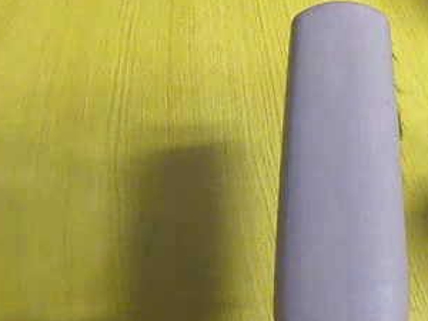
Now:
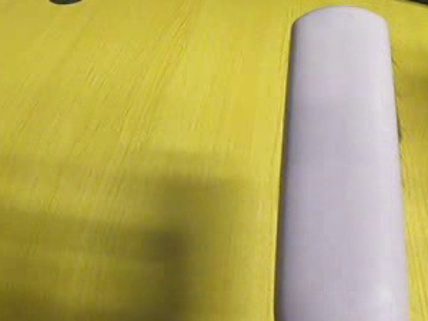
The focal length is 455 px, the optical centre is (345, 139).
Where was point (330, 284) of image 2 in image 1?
moved
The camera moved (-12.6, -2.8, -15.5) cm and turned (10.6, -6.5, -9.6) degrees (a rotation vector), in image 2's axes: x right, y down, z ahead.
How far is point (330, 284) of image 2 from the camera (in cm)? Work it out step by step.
Match in image 1: it moved, so can't triangulate
Depth: about 10.4 cm
